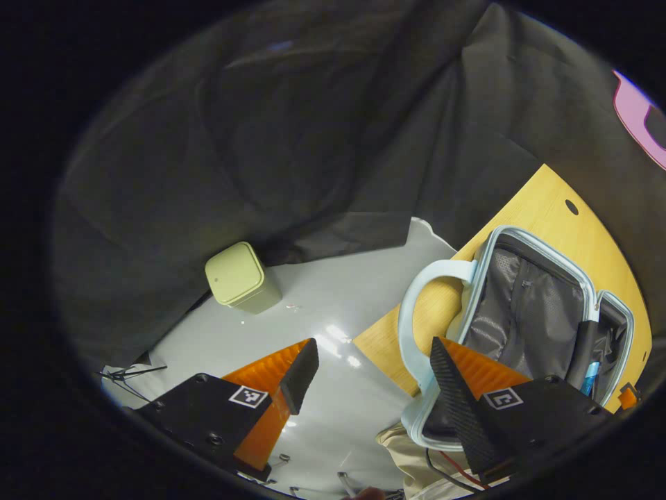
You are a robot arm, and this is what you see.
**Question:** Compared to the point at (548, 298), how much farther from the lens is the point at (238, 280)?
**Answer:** roughly 494 millimetres

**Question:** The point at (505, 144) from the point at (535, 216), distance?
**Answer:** roughly 400 millimetres

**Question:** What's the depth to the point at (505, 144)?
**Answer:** roughly 488 millimetres

